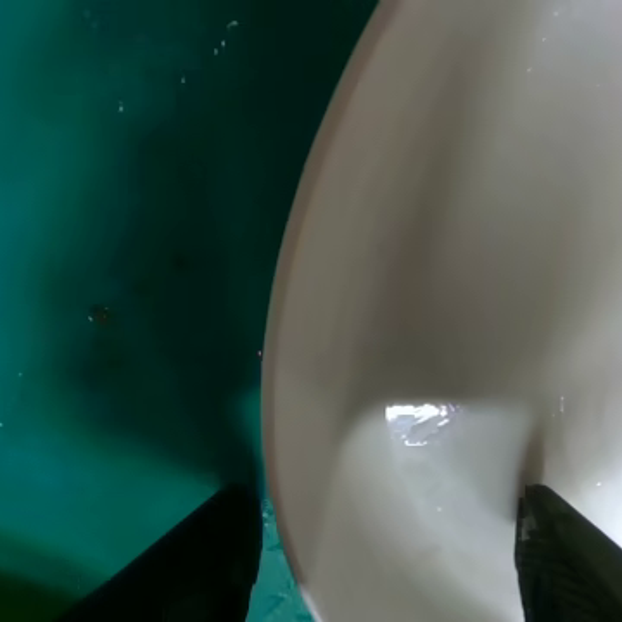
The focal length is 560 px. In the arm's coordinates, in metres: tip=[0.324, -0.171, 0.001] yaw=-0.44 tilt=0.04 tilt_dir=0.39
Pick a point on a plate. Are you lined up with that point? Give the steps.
Plate: at (607, 299)
Going straight down, the gripper lands at: (384, 511)
Error right in the image ≈ 0.033 m
Error up in the image ≈ 0.039 m
Image right, in the arm's axes = (cos(yaw), sin(yaw)) = (cos(-0.44), sin(-0.44)) = (0.905, -0.426)
Image up, in the arm's axes = (-sin(yaw), cos(yaw)) = (0.426, 0.905)
Move = error right × image right + error up × image up = 0.033 × (0.905, -0.426) + 0.039 × (0.426, 0.905) = (0.046, 0.021) m
Target = tip + move = (0.324, -0.171) + (0.046, 0.021) = (0.370, -0.150) m
Distance to move = √(0.046² + 0.021²) = 0.051 m
Lined up (within 0.02 m)? 0.051 ≥ 0.02, so no
